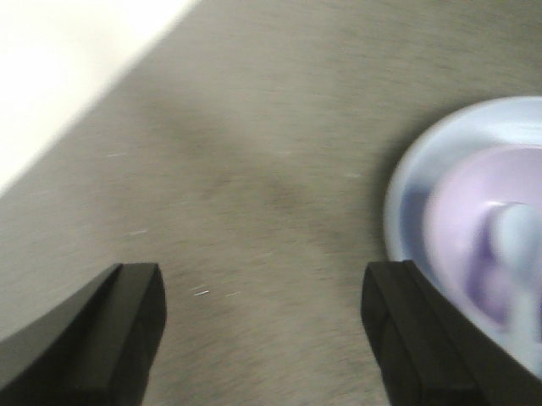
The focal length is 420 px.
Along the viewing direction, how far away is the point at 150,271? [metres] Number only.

0.107

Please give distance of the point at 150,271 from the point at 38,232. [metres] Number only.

0.400

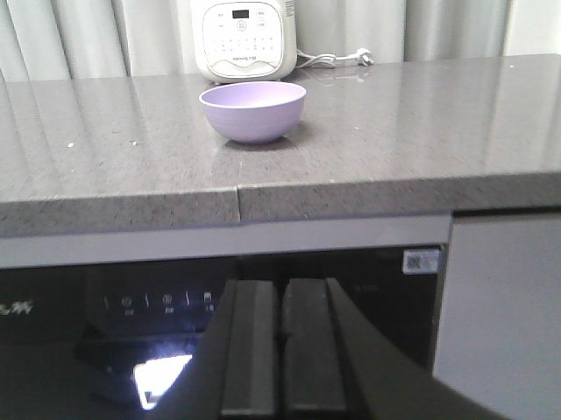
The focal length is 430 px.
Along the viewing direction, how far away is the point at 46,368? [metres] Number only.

0.560

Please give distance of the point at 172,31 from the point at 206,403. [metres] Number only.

1.044

